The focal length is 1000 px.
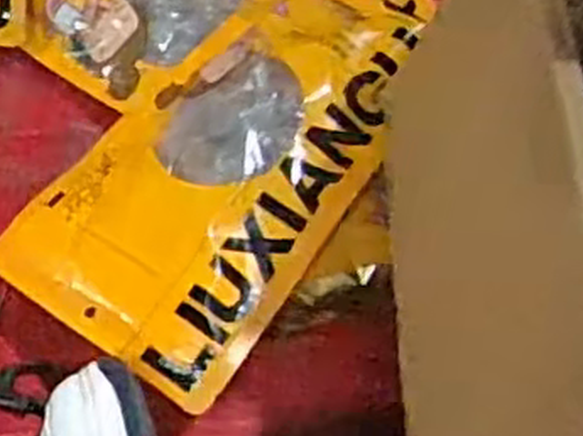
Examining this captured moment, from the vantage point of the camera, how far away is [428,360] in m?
0.466

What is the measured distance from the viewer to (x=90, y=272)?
56.0 cm

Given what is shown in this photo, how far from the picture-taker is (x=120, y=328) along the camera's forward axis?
539 millimetres

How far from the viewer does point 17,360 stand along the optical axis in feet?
1.931

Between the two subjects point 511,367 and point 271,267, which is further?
point 271,267

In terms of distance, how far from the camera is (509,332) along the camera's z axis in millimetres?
407

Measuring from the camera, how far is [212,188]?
22.13 inches

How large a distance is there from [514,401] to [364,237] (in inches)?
7.77

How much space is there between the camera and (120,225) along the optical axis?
0.569 m

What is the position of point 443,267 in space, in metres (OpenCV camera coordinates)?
(0.070, 0.023, 0.468)

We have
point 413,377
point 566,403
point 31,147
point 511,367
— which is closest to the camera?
point 566,403

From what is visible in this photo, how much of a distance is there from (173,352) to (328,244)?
0.111 m

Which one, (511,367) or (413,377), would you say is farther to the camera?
(413,377)

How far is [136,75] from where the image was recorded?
2.189 ft

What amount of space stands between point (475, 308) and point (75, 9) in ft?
1.259

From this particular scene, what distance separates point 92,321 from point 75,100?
0.214 metres

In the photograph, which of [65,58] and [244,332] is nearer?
[244,332]

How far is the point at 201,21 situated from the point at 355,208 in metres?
0.177

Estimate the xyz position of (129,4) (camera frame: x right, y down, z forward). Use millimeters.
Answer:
(-111, -146, 675)

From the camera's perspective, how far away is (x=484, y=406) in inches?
16.43

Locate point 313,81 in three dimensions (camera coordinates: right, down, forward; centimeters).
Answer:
(1.3, -7.9, 58.0)

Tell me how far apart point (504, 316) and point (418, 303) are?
3.00 inches

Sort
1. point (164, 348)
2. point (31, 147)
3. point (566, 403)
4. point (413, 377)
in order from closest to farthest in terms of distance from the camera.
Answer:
1. point (566, 403)
2. point (413, 377)
3. point (164, 348)
4. point (31, 147)
